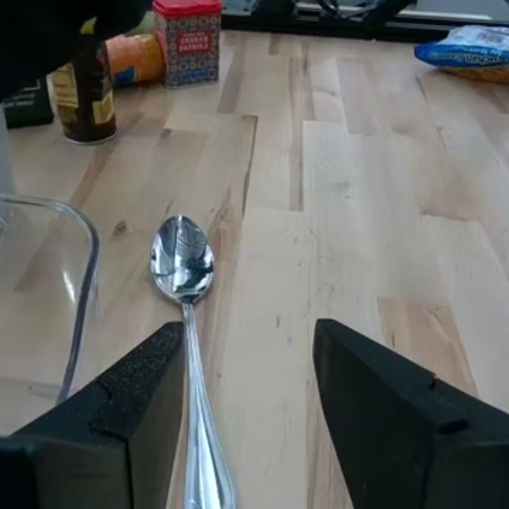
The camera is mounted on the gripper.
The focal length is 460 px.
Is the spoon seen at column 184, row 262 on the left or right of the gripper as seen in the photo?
left
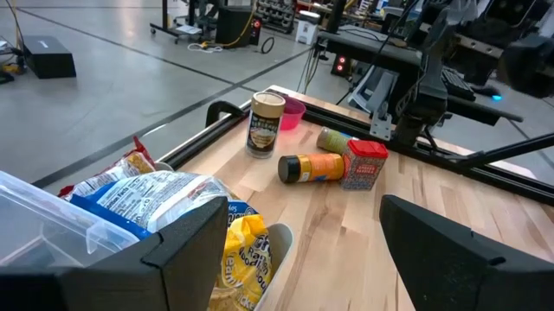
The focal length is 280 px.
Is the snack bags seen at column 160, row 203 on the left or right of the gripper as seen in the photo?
left
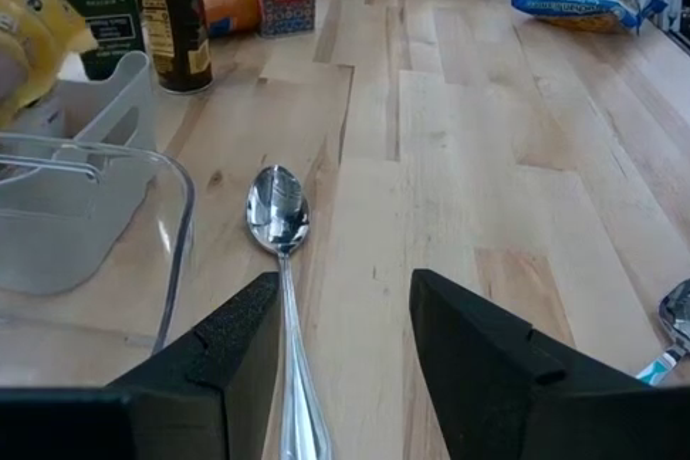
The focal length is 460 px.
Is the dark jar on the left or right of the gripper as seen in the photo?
left
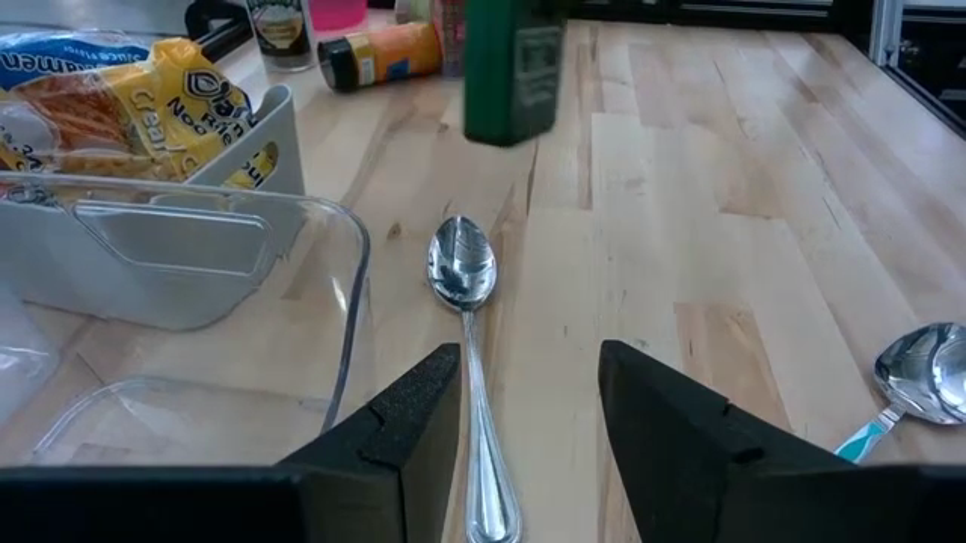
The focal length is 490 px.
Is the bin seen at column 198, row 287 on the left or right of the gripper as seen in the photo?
left
